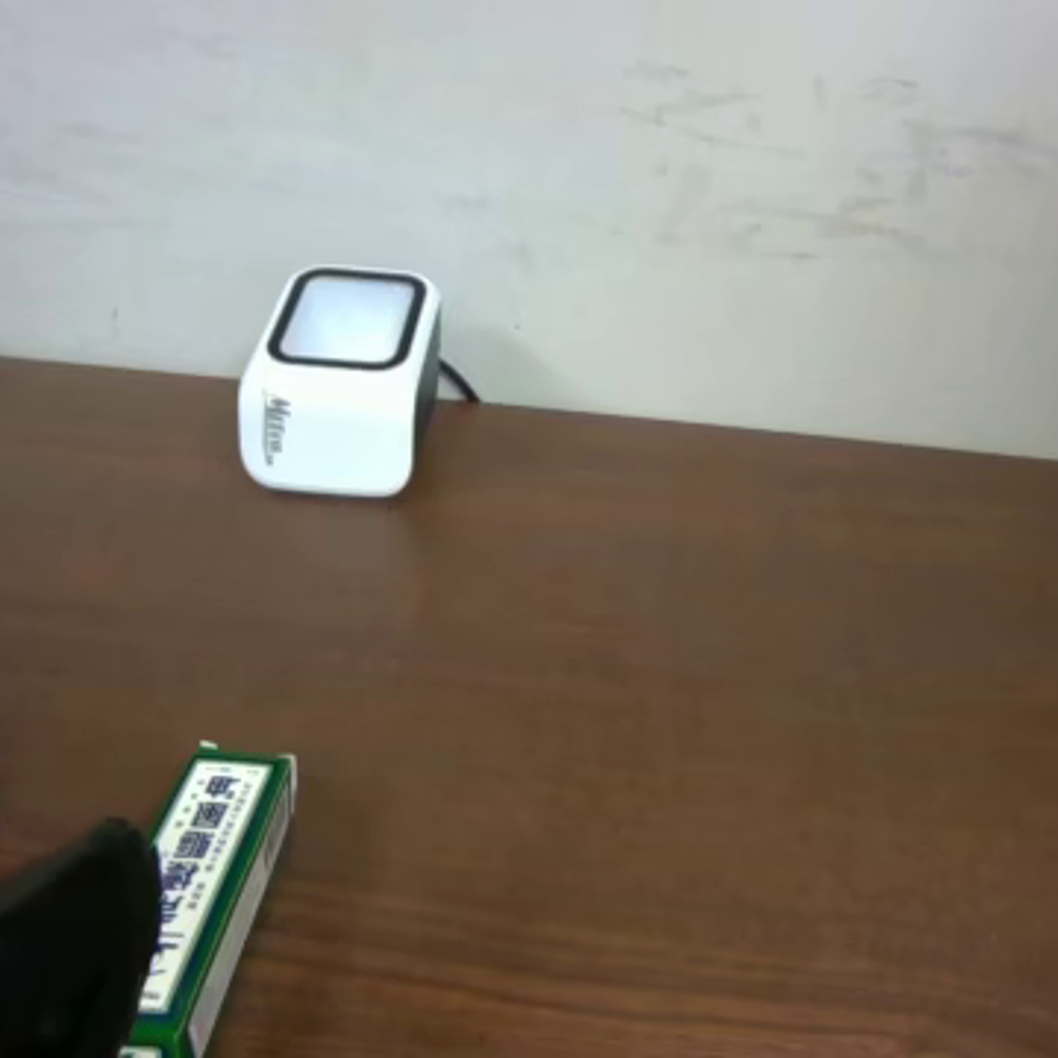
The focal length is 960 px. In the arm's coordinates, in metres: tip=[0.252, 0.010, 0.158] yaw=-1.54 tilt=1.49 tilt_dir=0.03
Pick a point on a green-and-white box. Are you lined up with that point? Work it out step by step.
Green-and-white box: pixel (230, 803)
Spot straight below the gripper: below the image
Offset right in the image: about -0.103 m
Offset up in the image: about 0.137 m
Image right, in the arm's axes = (cos(yaw), sin(yaw)) = (cos(-1.54), sin(-1.54)) = (0.031, -1.000)
Image up, in the arm's axes = (-sin(yaw), cos(yaw)) = (1.000, 0.031)
Move = offset right * image right + offset up * image up = -0.103 * (0.031, -1.000) + 0.137 * (1.000, 0.031) = (0.134, 0.107) m
Goal = tip + move = (0.252, 0.010) + (0.134, 0.107) = (0.386, 0.117) m
Length of the move = sqrt(0.134^2 + 0.107^2) = 0.171 m
Lined up (within 0.02 m)? 0.171 >= 0.02, so no
